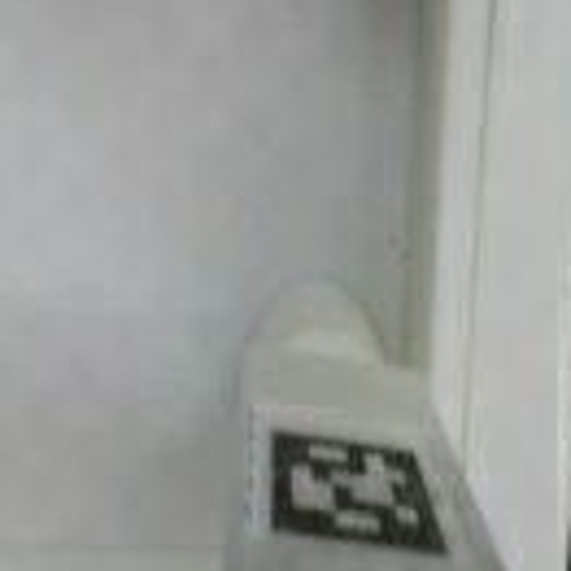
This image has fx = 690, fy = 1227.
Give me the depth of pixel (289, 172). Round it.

The z-distance from the camera to pixel (289, 172) is 14 centimeters.

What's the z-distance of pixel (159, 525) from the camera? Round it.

The camera is separated from pixel (159, 525) by 15 centimeters.

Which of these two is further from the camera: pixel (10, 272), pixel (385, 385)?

Comparing pixel (385, 385) and pixel (10, 272), the more distant object is pixel (10, 272).

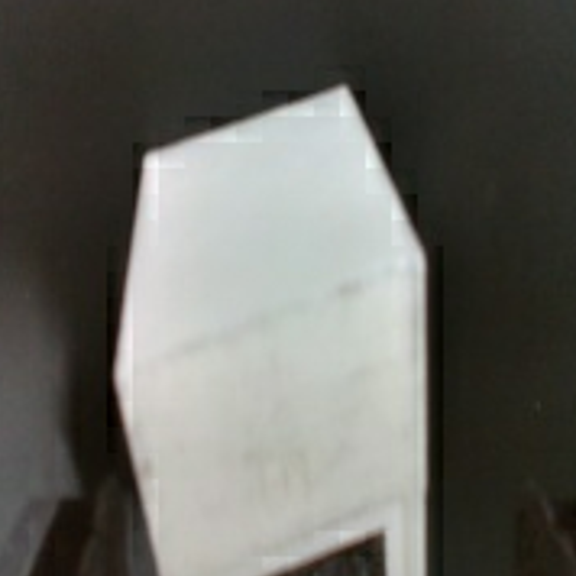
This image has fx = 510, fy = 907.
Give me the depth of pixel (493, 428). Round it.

The z-distance from the camera to pixel (493, 428) is 10 centimeters.

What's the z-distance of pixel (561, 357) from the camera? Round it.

The camera is separated from pixel (561, 357) by 10 centimeters.

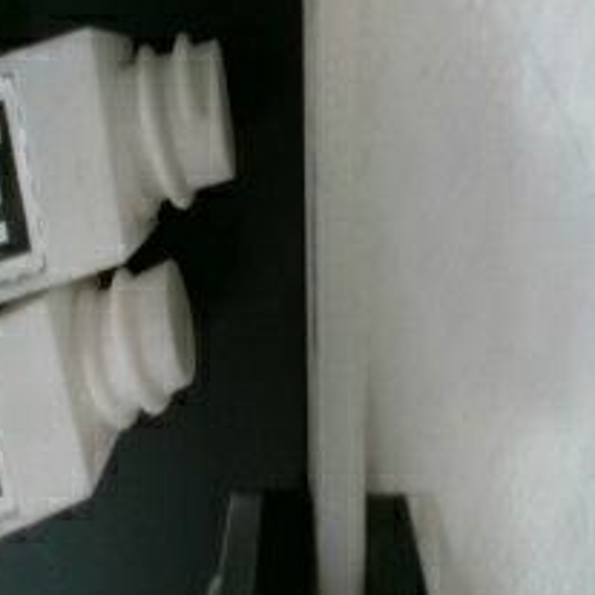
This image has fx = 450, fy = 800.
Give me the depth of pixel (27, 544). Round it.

The z-distance from the camera to pixel (27, 544) is 15 centimeters.

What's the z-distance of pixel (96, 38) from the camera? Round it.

The camera is separated from pixel (96, 38) by 10 centimeters.

